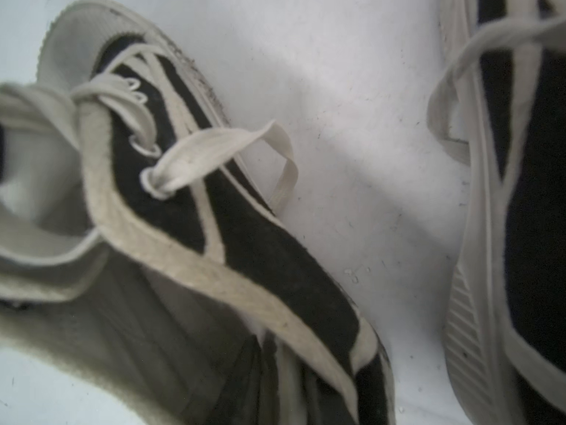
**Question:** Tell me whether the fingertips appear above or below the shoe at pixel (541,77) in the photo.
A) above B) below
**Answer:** B)

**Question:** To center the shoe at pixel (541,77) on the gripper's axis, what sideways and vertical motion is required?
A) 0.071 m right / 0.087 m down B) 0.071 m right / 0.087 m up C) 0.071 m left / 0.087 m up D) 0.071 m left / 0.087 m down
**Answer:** B)

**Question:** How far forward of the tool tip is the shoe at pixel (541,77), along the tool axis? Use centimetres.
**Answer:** 1.2 cm.

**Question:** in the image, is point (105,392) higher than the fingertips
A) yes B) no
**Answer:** B)

